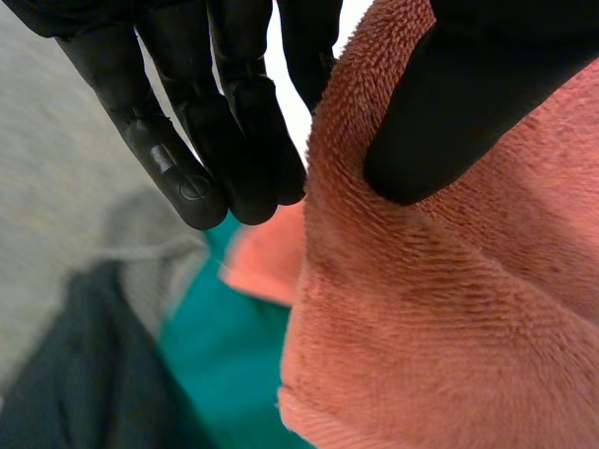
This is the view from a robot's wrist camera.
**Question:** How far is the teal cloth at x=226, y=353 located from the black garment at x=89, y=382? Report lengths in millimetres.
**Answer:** The distance is about 95 millimetres.

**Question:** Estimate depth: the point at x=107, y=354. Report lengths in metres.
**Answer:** About 0.280 metres from the camera.

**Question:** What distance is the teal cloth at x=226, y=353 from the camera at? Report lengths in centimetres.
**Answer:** About 26.8 centimetres.

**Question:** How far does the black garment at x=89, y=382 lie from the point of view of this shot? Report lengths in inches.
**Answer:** It's roughly 10.3 inches from the lens.

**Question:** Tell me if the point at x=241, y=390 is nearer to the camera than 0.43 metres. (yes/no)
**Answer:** Yes.

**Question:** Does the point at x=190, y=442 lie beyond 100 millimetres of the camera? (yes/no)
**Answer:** Yes.

